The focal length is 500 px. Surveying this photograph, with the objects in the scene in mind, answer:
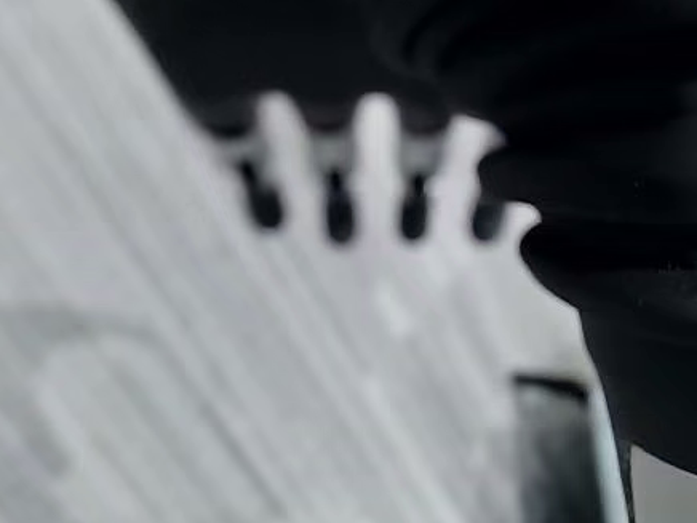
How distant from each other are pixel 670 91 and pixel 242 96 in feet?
0.27

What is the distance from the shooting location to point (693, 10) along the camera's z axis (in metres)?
0.06

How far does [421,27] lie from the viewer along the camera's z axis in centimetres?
8.1

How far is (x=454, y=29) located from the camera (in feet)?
0.26

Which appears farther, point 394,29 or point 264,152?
point 264,152

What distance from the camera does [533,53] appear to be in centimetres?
7.2

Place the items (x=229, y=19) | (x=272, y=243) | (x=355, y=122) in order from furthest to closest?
(x=272, y=243), (x=355, y=122), (x=229, y=19)

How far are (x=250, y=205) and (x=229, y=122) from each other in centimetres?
5.2

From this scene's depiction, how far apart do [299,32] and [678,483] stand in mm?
113

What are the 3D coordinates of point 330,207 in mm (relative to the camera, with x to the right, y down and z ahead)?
(-6, -18, 185)

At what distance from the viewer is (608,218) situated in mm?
77

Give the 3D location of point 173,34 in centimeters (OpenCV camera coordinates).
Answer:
(-2.9, -3.7, 9.8)

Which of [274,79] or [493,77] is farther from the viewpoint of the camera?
[274,79]

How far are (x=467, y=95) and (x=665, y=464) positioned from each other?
82 millimetres

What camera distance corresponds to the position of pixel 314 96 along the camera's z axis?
0.12 m

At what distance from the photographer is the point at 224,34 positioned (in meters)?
0.10

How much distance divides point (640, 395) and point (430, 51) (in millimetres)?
70

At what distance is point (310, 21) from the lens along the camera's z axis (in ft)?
0.31

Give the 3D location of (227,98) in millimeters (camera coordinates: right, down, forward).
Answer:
(-24, -33, 117)

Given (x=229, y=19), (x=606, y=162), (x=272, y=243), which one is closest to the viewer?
(x=606, y=162)

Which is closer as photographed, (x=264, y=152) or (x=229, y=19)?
(x=229, y=19)

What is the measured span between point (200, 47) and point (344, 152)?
0.05 metres

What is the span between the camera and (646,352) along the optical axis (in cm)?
8.5
